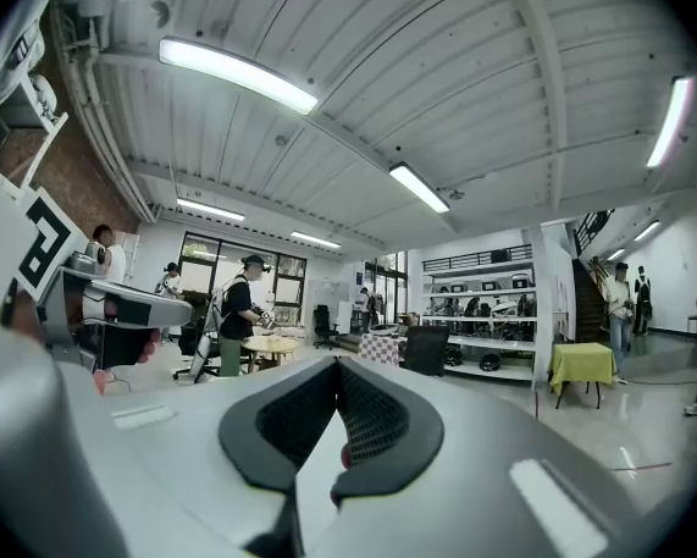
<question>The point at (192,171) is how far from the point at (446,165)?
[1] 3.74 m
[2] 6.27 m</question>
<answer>1</answer>
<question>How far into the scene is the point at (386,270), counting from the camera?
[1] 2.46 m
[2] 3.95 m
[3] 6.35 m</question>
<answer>3</answer>
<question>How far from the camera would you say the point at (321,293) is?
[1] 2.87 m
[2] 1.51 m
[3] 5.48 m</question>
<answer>3</answer>
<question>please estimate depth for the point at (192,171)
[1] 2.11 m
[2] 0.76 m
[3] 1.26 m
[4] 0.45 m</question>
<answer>1</answer>
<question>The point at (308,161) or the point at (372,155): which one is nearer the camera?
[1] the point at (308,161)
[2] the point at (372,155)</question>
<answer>2</answer>
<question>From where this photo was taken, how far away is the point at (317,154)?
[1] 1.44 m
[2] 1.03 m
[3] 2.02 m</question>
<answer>3</answer>
